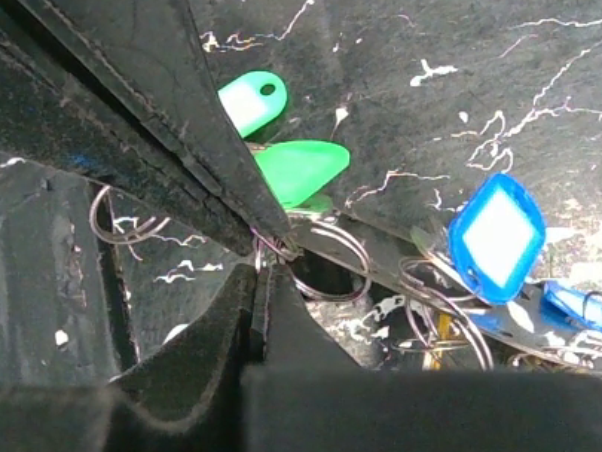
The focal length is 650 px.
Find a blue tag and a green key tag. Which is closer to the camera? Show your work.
Blue tag: pixel (498, 225), depth ≈ 16.0 cm
Green key tag: pixel (253, 94), depth ≈ 23.6 cm
Comparison: 16.0 < 23.6
Answer: blue tag
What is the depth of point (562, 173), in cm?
21.0
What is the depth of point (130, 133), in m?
0.092
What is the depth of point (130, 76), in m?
0.084
